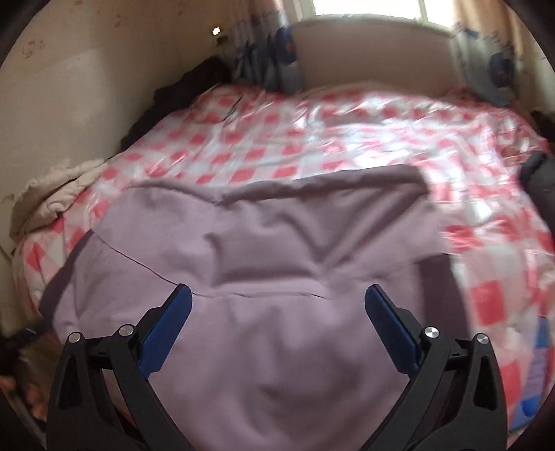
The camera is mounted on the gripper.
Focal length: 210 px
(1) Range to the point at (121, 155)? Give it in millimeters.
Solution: Approx. 564 mm.
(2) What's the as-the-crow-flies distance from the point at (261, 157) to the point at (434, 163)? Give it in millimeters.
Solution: Approx. 436 mm.
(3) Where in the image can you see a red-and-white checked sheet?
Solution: (312, 138)
